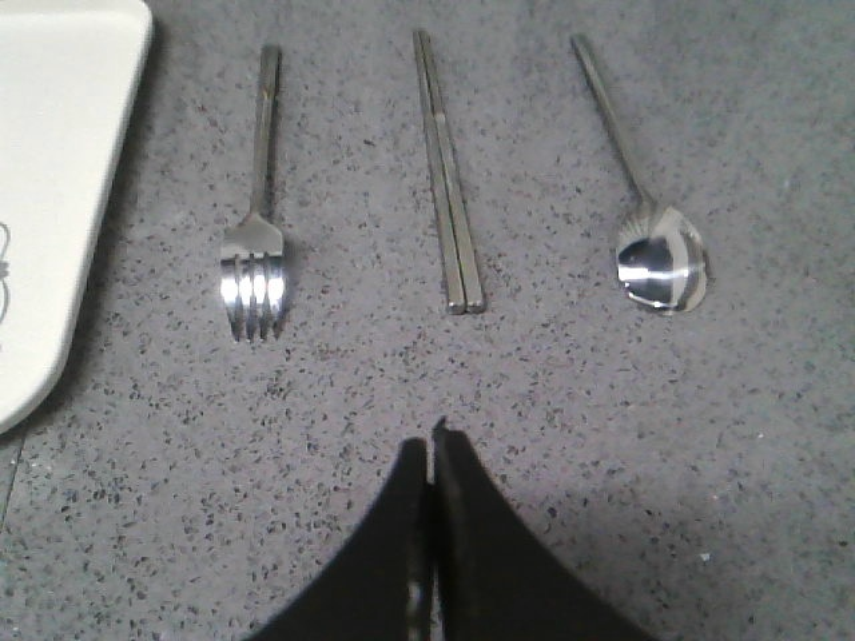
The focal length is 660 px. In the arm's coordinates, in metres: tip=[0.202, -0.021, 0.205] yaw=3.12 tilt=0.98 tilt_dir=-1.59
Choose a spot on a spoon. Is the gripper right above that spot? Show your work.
Spoon: pixel (648, 200)
Going straight down, the gripper lands at: (442, 605)
Gap right in the image ≈ 0.092 m
Gap up in the image ≈ 0.159 m
Image right, in the arm's axes = (cos(yaw), sin(yaw)) = (cos(3.12), sin(3.12)) = (-1.000, 0.022)
Image up, in the arm's axes = (-sin(yaw), cos(yaw)) = (-0.022, -1.000)
Move = gap right × image right + gap up × image up = 0.092 × (-1.000, 0.022) + 0.159 × (-0.022, -1.000) = (-0.095, -0.157) m
Goal = tip + move = (0.202, -0.021) + (-0.095, -0.157) = (0.107, -0.178) m
Length of the move = √((-0.095)² + (-0.157)²) = 0.184 m
Lined up (within 0.02 m)? 0.184 ≥ 0.02, so no
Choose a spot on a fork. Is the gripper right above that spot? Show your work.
Fork: pixel (258, 226)
Going straight down, the gripper lands at: (442, 605)
Gap right in the image ≈ -0.070 m
Gap up in the image ≈ 0.137 m
Image right, in the arm's axes = (cos(yaw), sin(yaw)) = (cos(3.12), sin(3.12)) = (-1.000, 0.022)
Image up, in the arm's axes = (-sin(yaw), cos(yaw)) = (-0.022, -1.000)
Move = gap right × image right + gap up × image up = -0.070 × (-1.000, 0.022) + 0.137 × (-0.022, -1.000) = (0.067, -0.139) m
Goal = tip + move = (0.202, -0.021) + (0.067, -0.139) = (0.269, -0.160) m
Length of the move = √(0.067² + (-0.139)²) = 0.154 m
Lined up (within 0.02 m)? 0.154 ≥ 0.02, so no
